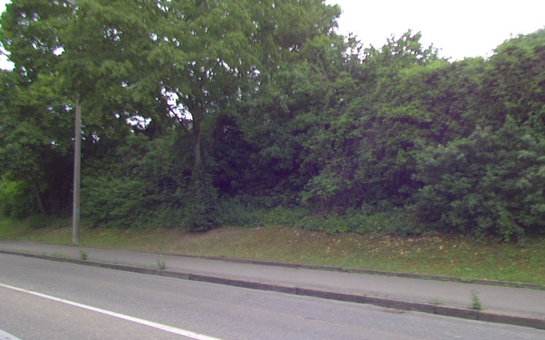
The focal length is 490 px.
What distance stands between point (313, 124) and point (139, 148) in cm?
1212

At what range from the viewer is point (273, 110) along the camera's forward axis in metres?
22.4

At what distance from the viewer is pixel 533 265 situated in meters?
9.85

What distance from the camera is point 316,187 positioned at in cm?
1605

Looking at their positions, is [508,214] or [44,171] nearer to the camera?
[508,214]

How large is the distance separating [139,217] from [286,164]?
8.92 m

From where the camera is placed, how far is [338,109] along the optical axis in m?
16.8

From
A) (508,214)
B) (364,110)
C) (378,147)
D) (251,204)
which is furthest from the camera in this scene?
(251,204)

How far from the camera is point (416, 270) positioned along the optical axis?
11015 mm

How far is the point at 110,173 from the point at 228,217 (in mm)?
10130

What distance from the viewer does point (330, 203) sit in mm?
17105

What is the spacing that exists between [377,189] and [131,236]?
12.4 metres

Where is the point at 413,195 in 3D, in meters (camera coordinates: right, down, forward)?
(4.20, 0.75, 14.37)

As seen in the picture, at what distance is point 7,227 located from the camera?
34.5 m

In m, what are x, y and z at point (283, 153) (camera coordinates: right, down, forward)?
(0.43, -0.55, 17.95)

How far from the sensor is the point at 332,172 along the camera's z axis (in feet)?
53.6

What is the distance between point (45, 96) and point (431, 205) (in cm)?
2064

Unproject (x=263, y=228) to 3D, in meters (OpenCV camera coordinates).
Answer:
(-0.31, 2.07, 17.84)

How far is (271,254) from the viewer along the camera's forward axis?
1515cm

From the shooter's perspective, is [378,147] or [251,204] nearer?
[378,147]

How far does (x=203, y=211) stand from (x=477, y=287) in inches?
464

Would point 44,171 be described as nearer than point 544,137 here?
No

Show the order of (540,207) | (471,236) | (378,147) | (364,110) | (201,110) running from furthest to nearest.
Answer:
(201,110)
(364,110)
(378,147)
(471,236)
(540,207)
